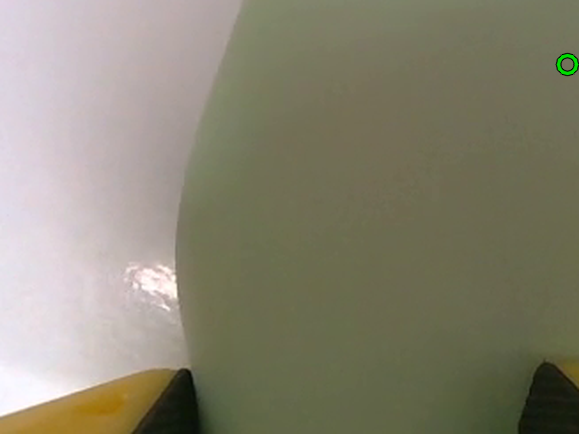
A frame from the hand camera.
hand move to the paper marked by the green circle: Right 2 cm, up 4 cm and forward 1 cm
